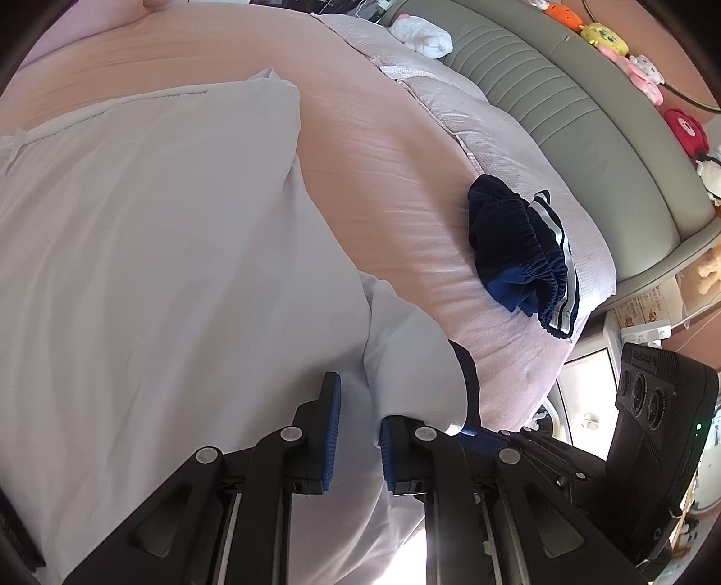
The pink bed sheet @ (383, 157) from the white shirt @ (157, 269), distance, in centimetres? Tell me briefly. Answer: Best guess: 25.0 cm.
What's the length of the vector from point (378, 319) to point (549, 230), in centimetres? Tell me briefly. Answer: Just about 21.9 cm.
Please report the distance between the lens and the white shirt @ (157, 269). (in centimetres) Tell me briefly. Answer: Roughly 11.3 cm from the viewpoint.
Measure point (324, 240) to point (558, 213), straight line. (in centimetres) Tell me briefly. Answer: roughly 49.5 cm
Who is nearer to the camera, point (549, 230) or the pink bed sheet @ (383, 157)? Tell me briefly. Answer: Point (549, 230).
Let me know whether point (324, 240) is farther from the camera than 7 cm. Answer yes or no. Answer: yes
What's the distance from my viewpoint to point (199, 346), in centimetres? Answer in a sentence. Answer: Its depth is about 10.8 cm.
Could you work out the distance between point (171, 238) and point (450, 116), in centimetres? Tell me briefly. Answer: 57.0 cm or so.
